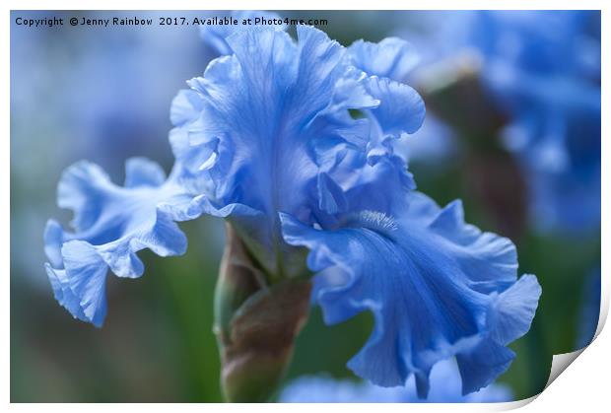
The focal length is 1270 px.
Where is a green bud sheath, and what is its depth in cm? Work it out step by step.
Pixel: (255, 323)
Edge pixels: (228, 225), (257, 400)
Size in pixels = sqrt((257 - 228)**2 + (400 - 225)**2) = 177 px
True size ~ 4.8 cm
Depth = focal length * true size / size in pixels = 1270 * 4.8 / 177 = 34.4 cm
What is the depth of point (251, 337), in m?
0.34
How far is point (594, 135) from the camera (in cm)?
48.3
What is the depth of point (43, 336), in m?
0.50
